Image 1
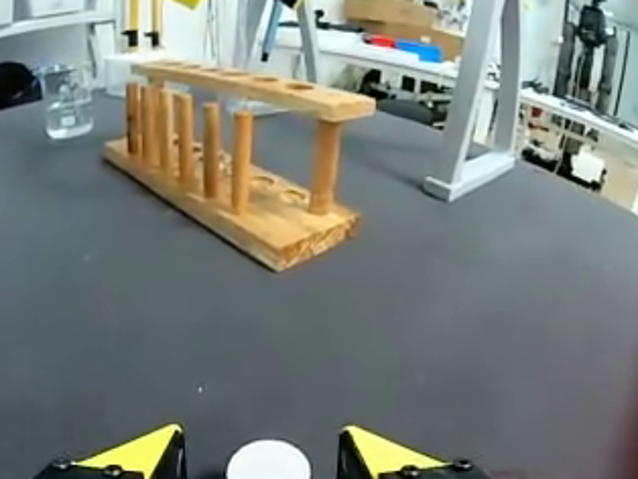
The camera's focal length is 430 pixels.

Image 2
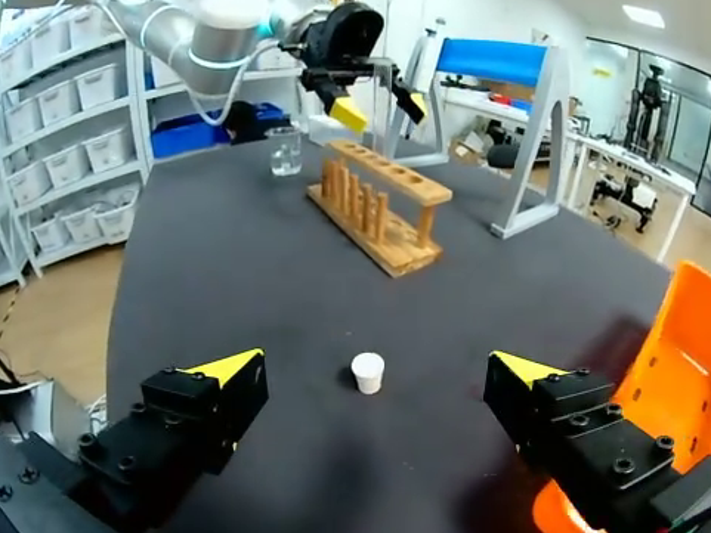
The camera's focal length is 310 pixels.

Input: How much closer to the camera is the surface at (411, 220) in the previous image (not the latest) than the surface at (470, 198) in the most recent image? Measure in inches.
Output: 7.5 inches
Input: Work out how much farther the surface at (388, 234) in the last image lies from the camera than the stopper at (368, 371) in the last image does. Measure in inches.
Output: Around 6.6 inches
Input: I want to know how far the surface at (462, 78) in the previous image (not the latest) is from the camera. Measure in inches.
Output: Around 12.2 inches
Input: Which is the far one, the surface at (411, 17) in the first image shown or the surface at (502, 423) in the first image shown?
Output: The surface at (411, 17) in the first image shown
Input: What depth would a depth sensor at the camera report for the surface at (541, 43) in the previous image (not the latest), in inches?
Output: Around 189.5 inches
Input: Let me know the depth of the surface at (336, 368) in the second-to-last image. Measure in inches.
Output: Around 6.5 inches
